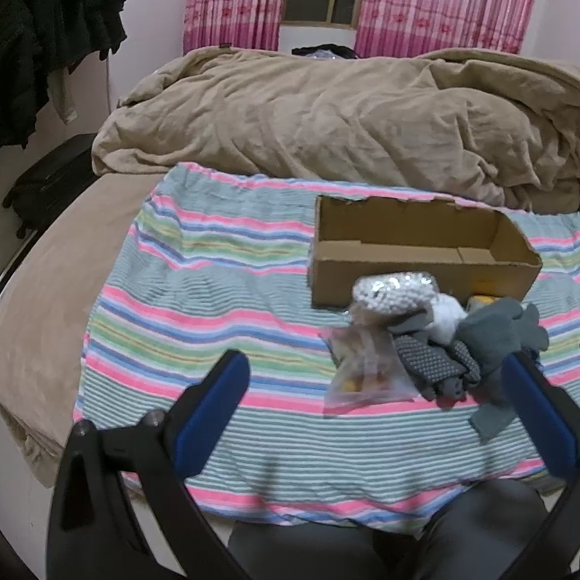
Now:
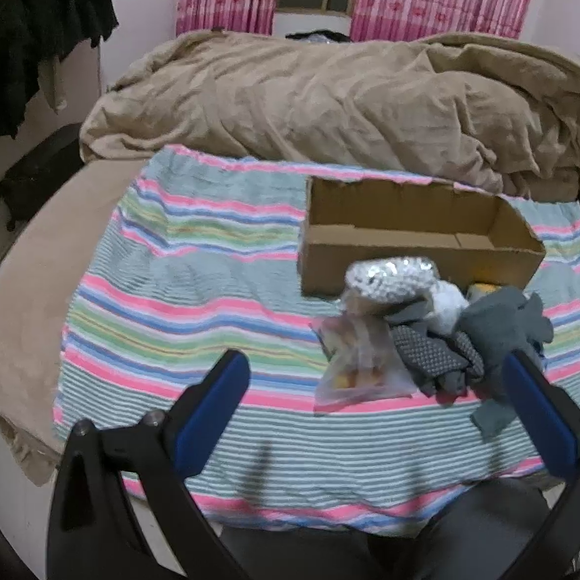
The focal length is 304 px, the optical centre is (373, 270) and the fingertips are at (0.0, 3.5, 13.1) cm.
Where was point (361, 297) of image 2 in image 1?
[366, 309]
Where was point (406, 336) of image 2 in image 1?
[408, 345]
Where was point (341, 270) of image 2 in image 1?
[348, 284]
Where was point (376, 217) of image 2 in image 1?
[381, 233]
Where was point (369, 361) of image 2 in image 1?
[374, 367]
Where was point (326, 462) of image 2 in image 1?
[334, 459]
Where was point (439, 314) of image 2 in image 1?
[438, 325]
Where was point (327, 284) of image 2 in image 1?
[335, 297]
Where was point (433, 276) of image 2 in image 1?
[433, 289]
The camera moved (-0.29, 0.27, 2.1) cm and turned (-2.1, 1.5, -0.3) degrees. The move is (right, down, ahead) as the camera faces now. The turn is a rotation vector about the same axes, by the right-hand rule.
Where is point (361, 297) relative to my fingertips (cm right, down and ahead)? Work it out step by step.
Match in image 1: (366, 309)
Lens distortion: small
With the camera's turn undone = (366, 309) rotated by (2.1, -1.5, 0.3) degrees = (358, 298)
Disparity in x = 358 - 361 = -3 px, too small to triangulate
Depth by eye: about 22.3 cm
Right of the camera = (x - centre x) * depth / focal length = (361 - 373) * 22.3 / 304 = -0.9 cm
Down from the camera = (y - centre y) * depth / focal length = (297 - 270) * 22.3 / 304 = 2.0 cm
Offset = (right, down, depth) - fingertips = (-0.9, 2.0, 22.3) - (0.0, 3.5, 13.1) = (-0.9, -1.5, 9.2) cm
Between the fingers? no
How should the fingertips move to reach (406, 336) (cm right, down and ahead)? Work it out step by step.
Match in image 1: (408, 345)
Lens distortion: small
With the camera's turn undone = (408, 345) rotated by (2.1, -1.5, 0.3) degrees = (399, 333)
Disparity in x = 399 - 406 = -7 px, too small to triangulate
Depth by eye: about 22.7 cm
Right of the camera: about 2.5 cm
Down from the camera: about 5.1 cm
Offset = (right, down, depth) - fingertips = (2.5, 5.1, 22.7) - (0.0, 3.5, 13.1) = (2.5, 1.6, 9.6) cm
Between the fingers? no
